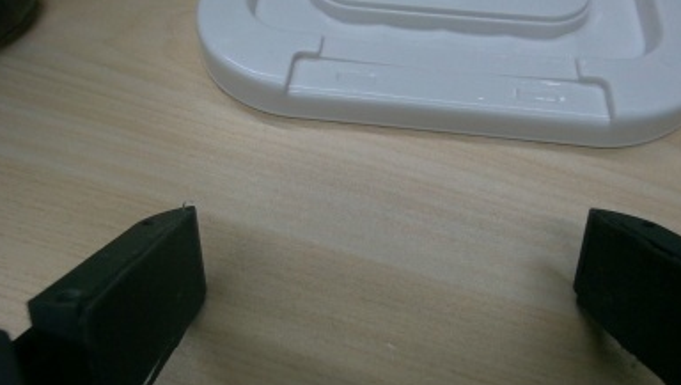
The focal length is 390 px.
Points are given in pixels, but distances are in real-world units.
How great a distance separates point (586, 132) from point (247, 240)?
0.332 feet

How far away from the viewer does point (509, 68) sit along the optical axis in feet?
0.388

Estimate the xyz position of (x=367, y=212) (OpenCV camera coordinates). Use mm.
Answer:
(8, 5, 107)

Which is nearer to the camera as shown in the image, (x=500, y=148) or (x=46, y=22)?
(x=500, y=148)

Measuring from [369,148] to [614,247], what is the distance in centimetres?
6.7

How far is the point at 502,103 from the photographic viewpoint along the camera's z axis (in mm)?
110

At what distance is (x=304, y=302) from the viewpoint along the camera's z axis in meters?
0.096

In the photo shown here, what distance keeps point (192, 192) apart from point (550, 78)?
0.111m

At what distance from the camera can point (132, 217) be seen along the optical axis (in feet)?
0.357

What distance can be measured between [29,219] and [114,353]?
0.080m

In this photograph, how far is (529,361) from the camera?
0.287ft

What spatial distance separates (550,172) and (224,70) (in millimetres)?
103

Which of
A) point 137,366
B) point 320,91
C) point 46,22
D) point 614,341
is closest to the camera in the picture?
point 137,366

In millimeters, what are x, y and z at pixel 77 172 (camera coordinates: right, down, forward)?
(-78, -6, 116)

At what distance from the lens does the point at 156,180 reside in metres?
0.114

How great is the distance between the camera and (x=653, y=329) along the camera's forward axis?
0.212 feet

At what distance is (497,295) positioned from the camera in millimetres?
95

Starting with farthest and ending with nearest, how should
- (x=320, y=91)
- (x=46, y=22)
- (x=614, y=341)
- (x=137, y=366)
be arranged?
(x=46, y=22) > (x=320, y=91) > (x=614, y=341) > (x=137, y=366)

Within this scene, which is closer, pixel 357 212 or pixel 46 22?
pixel 357 212

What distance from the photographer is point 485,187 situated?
0.109m

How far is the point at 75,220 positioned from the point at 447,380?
0.106 m

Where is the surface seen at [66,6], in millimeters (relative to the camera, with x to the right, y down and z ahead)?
(-105, -72, 152)

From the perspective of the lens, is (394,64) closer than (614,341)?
No
